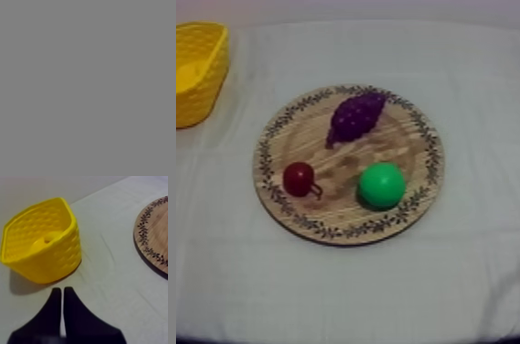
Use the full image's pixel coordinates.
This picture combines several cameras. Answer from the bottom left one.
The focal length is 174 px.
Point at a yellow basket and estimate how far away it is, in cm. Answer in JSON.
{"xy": [44, 261], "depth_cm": 35.0}
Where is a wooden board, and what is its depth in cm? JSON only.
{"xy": [160, 243], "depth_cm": 34.4}
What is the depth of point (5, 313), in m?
0.41
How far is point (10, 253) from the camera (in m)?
0.43
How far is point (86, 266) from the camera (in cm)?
41.1
